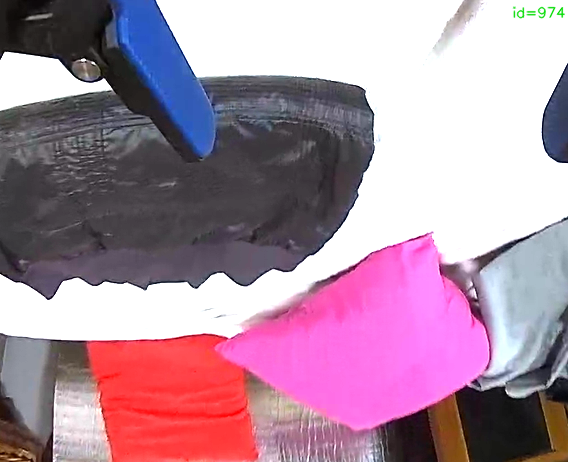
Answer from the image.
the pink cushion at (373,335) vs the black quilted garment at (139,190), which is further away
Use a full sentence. Of the pink cushion at (373,335) and the black quilted garment at (139,190), the more distant from the viewpoint is the pink cushion.
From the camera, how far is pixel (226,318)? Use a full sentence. In this image, the depth of pixel (226,318) is roughly 79.7cm.
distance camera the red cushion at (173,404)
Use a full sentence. The z-distance from the camera to the red cushion at (173,404) is 97.0cm.
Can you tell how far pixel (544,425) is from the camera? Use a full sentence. Seen from the camera, pixel (544,425) lies at a depth of 92.6cm.
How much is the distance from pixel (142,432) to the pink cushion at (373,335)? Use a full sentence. Pixel (142,432) and the pink cushion at (373,335) are 71.1cm apart.
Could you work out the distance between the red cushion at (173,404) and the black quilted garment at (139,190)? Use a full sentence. The actual distance between the red cushion at (173,404) and the black quilted garment at (139,190) is close to 75.4cm.
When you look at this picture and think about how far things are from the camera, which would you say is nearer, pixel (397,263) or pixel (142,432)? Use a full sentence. Between pixel (397,263) and pixel (142,432), the one more in the foreground is pixel (397,263).
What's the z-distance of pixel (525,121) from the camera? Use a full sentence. In camera coordinates, pixel (525,121) has a depth of 42.5cm.
